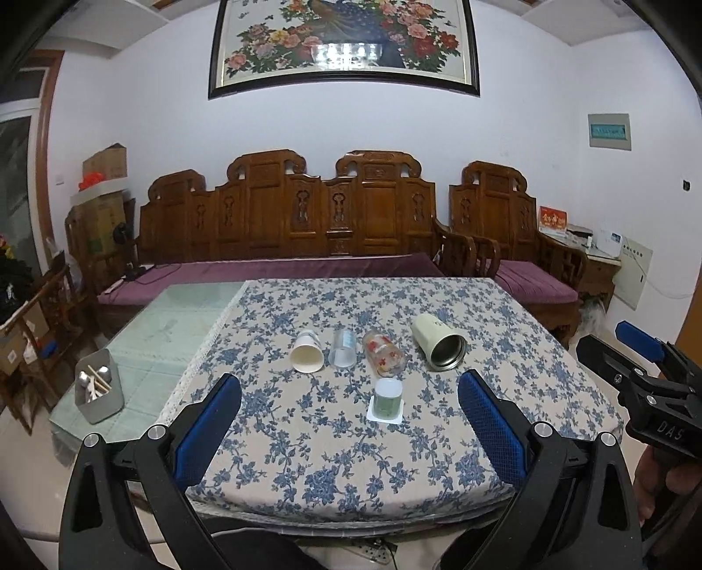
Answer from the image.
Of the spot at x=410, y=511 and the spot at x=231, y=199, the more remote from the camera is the spot at x=231, y=199.
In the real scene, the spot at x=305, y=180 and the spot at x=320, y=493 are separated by 158.0 centimeters, point to point.
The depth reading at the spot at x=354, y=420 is 43.7 centimeters.
